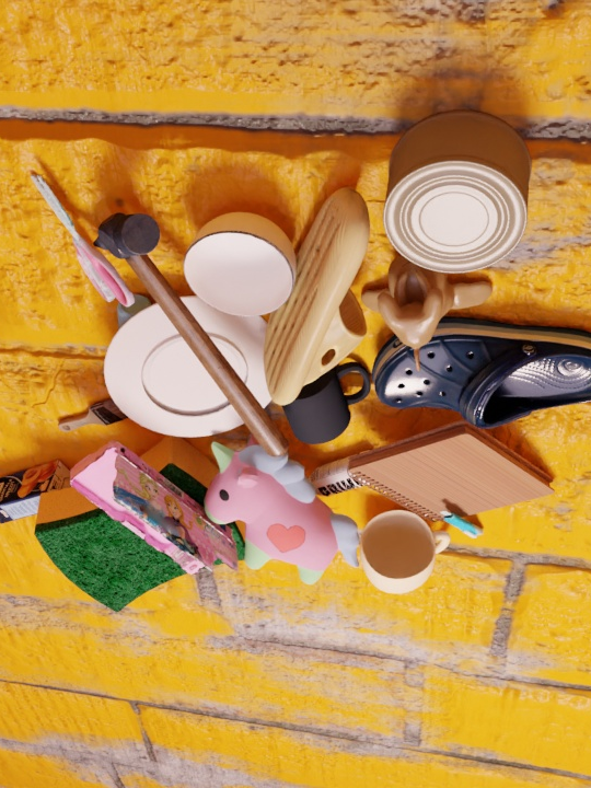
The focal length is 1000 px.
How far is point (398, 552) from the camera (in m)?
1.278
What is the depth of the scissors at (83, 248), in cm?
108.3
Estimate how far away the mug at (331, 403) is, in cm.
115.3
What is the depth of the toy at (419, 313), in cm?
99.3
